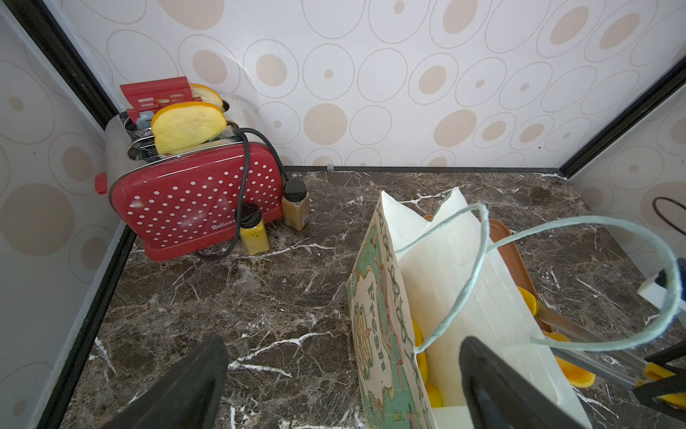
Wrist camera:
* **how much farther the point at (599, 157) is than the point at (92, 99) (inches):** 10
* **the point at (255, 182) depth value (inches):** 16
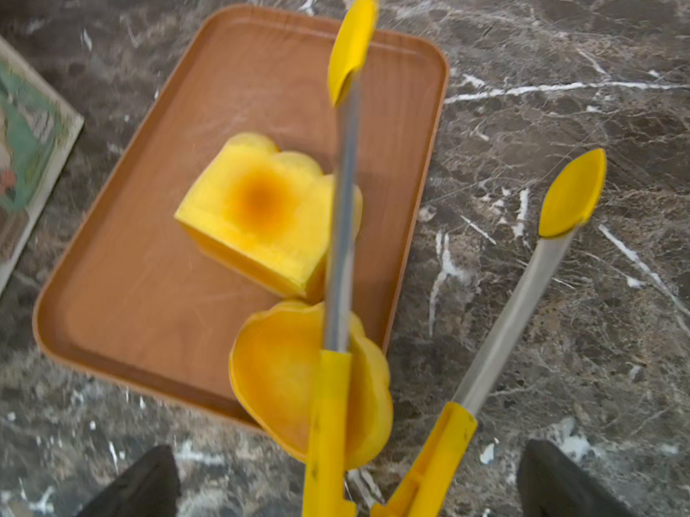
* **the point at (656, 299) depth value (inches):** 9
